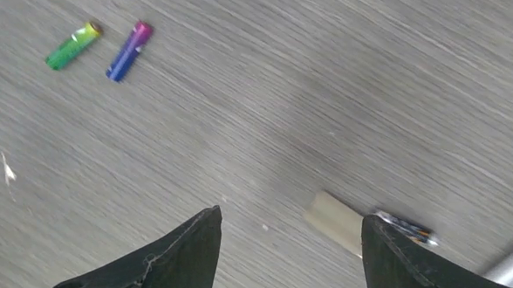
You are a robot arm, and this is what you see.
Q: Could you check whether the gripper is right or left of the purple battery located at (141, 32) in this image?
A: Right.
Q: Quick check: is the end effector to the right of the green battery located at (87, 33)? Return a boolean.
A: True
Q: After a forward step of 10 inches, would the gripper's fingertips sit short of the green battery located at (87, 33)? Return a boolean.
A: False
